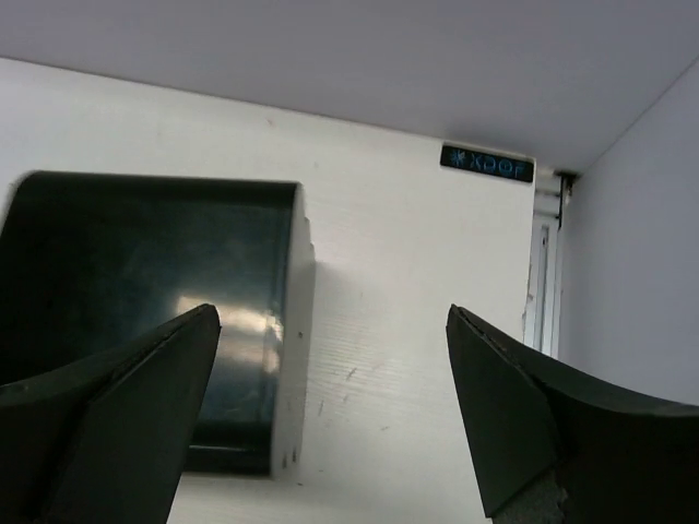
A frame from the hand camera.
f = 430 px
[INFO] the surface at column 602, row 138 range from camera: 452 mm
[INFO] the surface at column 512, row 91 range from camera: 422 mm
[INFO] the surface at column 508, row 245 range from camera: 466 mm
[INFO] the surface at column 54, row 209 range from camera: 274 mm
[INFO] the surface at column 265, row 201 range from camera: 277 mm
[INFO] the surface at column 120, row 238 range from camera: 269 mm
